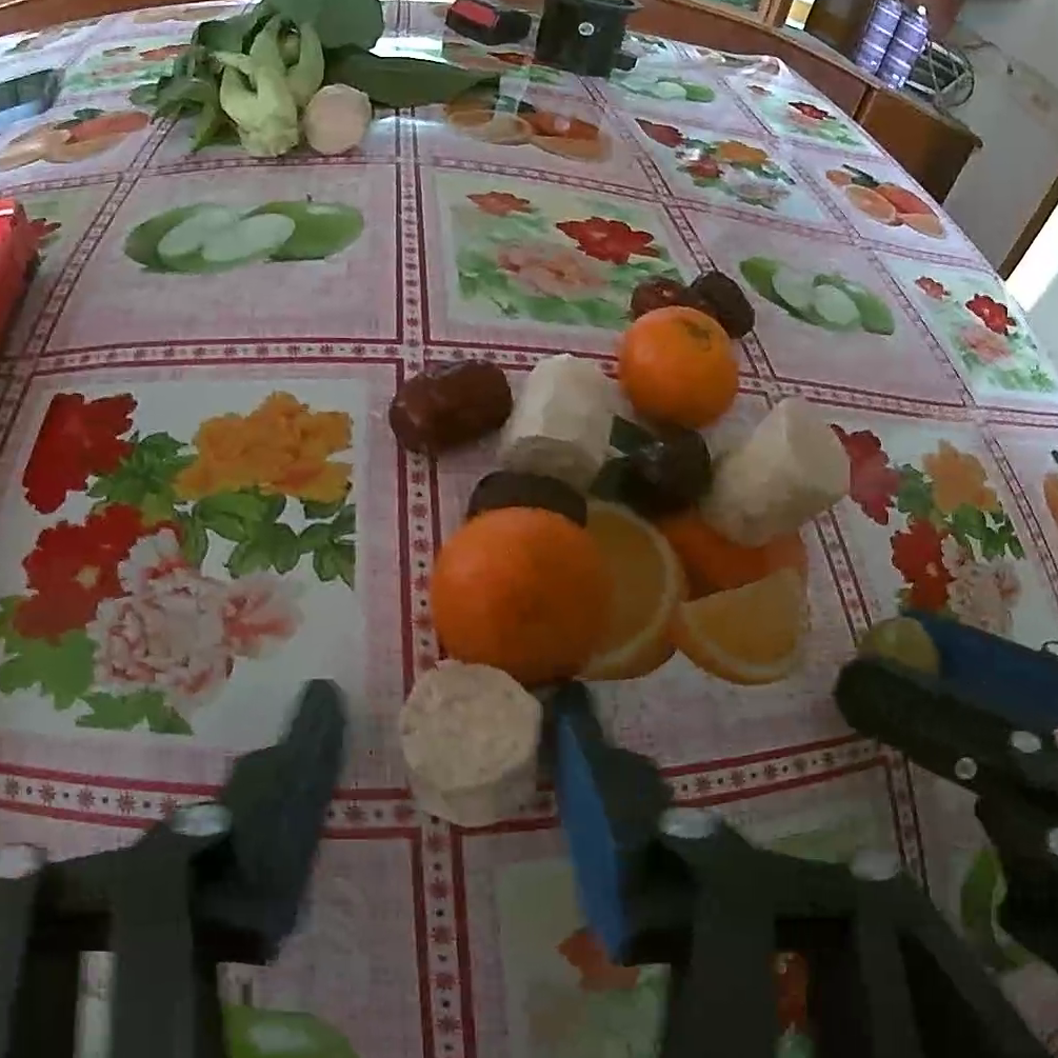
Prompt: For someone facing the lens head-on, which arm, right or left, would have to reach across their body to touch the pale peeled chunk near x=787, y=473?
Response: right

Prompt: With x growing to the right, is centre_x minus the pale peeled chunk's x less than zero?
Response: yes

